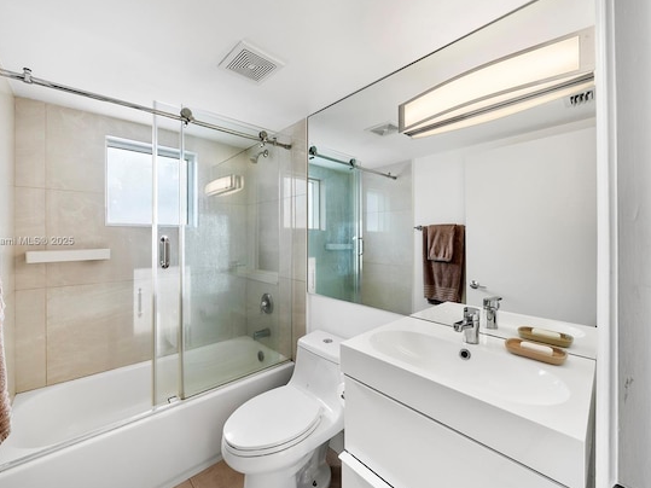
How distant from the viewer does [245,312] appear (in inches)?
77.6

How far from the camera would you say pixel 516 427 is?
67 centimetres

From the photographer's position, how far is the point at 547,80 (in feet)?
3.26

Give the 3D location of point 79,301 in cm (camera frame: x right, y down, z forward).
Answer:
(-169, 39, 176)

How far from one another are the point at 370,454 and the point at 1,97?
2333 mm

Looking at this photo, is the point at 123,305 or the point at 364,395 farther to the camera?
the point at 123,305

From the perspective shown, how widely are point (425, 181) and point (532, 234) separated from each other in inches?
18.7

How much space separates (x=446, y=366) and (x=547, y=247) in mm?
578

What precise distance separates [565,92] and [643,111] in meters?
0.98

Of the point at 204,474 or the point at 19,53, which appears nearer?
the point at 19,53

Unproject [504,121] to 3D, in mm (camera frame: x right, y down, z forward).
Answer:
(696, -485, 1142)

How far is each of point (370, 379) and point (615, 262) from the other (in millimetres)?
775

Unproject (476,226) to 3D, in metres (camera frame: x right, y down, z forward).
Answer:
(0.64, -0.08, 1.23)

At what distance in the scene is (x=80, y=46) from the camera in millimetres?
1142

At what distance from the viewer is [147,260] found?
2037 mm

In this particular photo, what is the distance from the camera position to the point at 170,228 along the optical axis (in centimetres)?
204

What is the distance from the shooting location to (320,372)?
1.66 m

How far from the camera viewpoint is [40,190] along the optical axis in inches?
62.9

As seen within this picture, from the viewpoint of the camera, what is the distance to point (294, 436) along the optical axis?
1.25 metres

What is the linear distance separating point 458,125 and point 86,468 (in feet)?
7.44

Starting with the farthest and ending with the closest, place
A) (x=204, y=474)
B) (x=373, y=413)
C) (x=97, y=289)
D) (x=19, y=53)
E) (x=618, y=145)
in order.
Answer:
(x=97, y=289)
(x=204, y=474)
(x=19, y=53)
(x=373, y=413)
(x=618, y=145)

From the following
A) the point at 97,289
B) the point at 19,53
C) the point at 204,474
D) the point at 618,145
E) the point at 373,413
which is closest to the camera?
the point at 618,145
